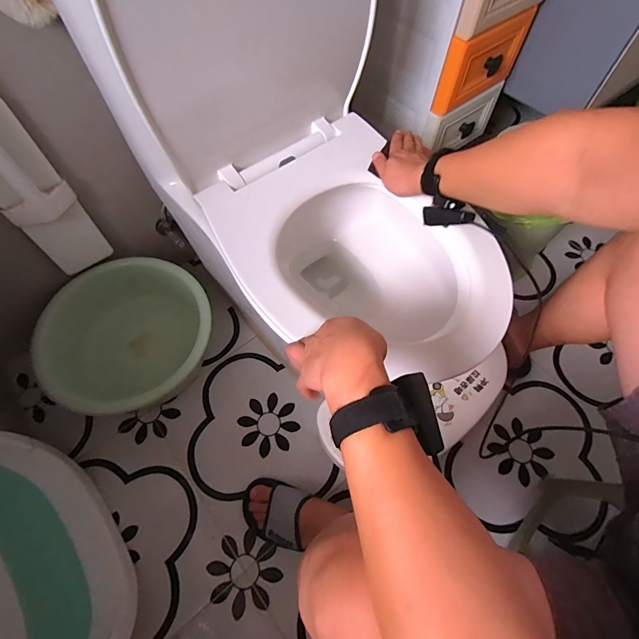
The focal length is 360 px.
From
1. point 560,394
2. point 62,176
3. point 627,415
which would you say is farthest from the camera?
point 560,394

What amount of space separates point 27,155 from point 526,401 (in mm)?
1112

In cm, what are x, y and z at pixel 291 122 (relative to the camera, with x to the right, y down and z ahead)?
(-5.0, -34.8, 64.4)

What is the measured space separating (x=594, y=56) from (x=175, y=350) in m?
1.20

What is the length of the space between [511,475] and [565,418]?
18.8 cm

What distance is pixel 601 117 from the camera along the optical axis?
30.0cm

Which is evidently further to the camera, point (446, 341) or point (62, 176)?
point (62, 176)

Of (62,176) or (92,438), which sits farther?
(92,438)

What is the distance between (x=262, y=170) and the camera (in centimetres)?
59.9

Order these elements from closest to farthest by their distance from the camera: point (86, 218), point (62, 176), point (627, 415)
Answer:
point (627, 415), point (62, 176), point (86, 218)

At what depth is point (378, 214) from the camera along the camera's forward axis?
2.479 feet

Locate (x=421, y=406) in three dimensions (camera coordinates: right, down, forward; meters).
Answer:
(0.089, 0.076, 0.319)

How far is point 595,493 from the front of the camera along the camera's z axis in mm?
597

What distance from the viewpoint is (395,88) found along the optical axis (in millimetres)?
885

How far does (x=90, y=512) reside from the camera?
0.72m

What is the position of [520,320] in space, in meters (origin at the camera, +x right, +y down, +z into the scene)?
(0.441, 0.003, 0.799)

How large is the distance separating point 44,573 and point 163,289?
594 mm

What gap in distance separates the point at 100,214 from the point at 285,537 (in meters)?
0.76

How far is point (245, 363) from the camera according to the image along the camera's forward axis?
0.90 metres

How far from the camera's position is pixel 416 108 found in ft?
2.74

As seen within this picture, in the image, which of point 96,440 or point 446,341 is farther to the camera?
point 96,440

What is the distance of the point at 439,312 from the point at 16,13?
2.395 ft

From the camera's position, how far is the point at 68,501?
0.71m
